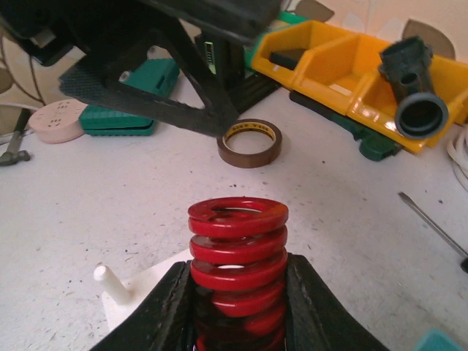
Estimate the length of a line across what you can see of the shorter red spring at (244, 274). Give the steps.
Actual span ≈ 2.8 cm
Opposite edges: (191, 274), (284, 274)
Span in pixels = 284 − 191 = 93 px
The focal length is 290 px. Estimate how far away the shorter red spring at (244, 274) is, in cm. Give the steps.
Distance from the camera = focal length × actual span ÷ span in pixels = 290 × 2.8 ÷ 93 = 8.7 cm
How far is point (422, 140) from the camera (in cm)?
37.2
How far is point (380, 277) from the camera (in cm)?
28.8
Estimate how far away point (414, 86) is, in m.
0.356
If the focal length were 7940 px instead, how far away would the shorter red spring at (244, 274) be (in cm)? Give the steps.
Distance from the camera = focal length × actual span ÷ span in pixels = 7940 × 2.8 ÷ 93 = 239.1 cm
